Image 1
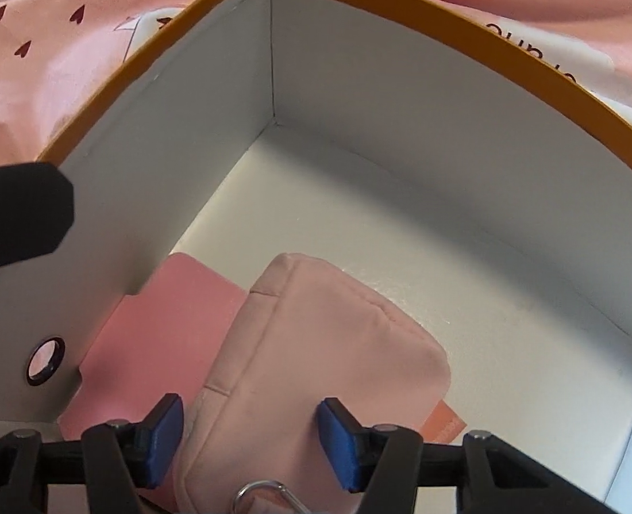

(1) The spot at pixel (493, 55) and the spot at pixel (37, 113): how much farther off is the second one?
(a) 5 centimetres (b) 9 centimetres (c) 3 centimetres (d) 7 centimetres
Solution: d
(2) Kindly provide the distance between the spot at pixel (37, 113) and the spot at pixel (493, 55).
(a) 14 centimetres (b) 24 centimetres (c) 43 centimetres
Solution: b
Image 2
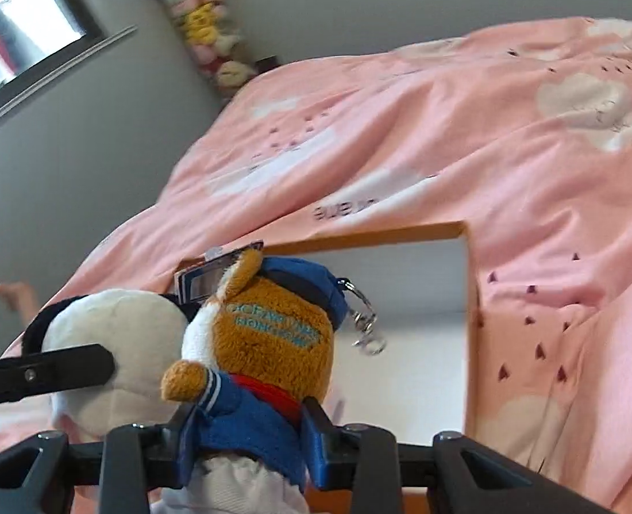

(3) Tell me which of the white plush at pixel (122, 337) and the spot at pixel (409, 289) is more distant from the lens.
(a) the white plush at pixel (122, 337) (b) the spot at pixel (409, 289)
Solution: b
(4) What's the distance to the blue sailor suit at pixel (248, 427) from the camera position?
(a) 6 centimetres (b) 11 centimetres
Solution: b
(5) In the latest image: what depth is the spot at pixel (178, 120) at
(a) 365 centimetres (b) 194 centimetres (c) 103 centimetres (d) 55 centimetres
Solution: b
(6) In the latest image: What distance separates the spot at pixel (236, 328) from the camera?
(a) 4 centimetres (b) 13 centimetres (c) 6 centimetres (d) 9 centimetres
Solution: b
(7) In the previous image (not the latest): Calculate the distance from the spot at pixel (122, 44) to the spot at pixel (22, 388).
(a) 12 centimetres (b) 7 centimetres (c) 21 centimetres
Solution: c
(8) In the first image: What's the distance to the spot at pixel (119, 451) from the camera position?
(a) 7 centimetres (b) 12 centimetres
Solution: a
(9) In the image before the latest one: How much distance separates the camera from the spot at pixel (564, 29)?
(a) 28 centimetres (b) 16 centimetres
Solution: a
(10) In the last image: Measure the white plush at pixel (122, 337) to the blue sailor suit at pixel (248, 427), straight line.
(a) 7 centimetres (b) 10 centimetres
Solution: b
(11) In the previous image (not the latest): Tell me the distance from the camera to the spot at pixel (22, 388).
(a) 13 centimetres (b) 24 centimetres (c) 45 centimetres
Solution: a
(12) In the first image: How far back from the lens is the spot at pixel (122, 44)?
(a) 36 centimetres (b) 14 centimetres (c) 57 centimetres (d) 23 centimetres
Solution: d
